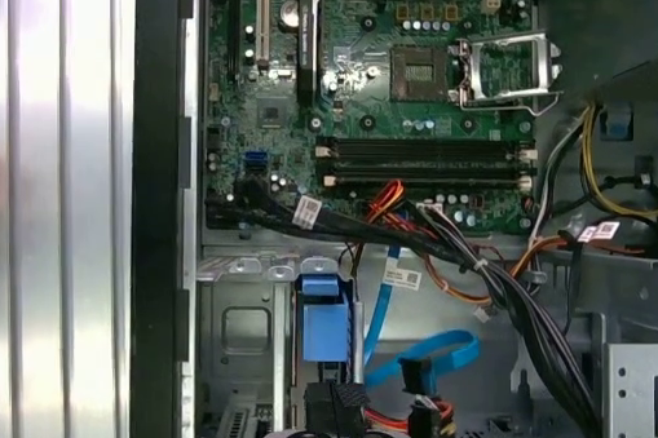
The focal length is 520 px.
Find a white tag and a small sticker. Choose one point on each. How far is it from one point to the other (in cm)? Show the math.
White tag: at (401, 278), depth ≈ 33.7 cm
Small sticker: at (605, 230), depth ≈ 29.9 cm
Offset in the image plane ≈ 11.8 cm
Depth offset = 33.7 - 29.9 = 3.8 cm
Straight-line distance = √(offset in the image plane² + depth offset²) = √(11.8² + 3.8²) = 12.4 cm
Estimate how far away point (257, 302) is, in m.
0.391
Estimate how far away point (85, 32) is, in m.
0.395
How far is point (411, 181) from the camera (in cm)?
36.9
